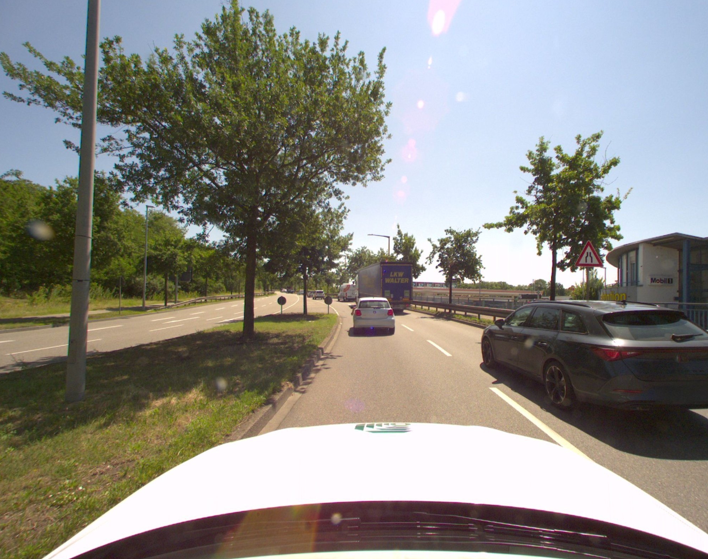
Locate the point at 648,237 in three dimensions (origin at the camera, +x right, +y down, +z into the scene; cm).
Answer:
(1946, -272, 2135)

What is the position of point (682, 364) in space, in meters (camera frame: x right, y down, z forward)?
(3.46, 0.88, 3.33)

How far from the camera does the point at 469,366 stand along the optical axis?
23.7 feet

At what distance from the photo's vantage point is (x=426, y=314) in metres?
25.1

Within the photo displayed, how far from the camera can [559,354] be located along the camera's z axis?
14.2 feet

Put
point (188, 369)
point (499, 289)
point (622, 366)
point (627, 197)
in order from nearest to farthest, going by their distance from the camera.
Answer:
point (622, 366)
point (188, 369)
point (627, 197)
point (499, 289)

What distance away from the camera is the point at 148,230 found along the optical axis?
187 feet

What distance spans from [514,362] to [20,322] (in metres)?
24.9

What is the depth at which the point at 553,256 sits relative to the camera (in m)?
11.7

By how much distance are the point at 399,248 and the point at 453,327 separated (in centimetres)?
2084

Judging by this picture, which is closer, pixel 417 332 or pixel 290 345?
pixel 290 345

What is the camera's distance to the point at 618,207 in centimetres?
1093

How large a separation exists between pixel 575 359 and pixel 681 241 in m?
24.2

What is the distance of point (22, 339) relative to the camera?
14124mm

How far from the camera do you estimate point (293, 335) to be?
1171 cm

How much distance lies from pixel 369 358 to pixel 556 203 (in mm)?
7271

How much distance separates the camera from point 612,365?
11.8 feet

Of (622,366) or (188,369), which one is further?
(188,369)

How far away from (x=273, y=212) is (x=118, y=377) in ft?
18.4

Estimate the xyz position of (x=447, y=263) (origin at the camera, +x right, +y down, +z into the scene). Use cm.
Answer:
(667, -111, 2377)

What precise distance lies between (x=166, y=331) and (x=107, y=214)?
12254mm

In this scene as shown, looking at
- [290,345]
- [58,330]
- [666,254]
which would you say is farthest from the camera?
[666,254]

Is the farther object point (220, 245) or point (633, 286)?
point (633, 286)
